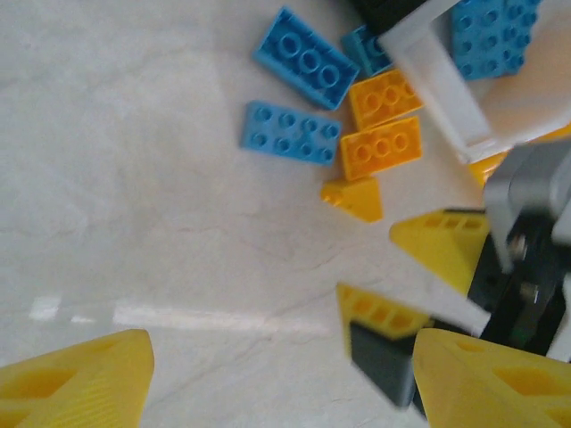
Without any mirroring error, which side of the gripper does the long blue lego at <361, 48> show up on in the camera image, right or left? right
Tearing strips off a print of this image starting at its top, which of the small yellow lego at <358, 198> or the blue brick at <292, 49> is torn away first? the blue brick
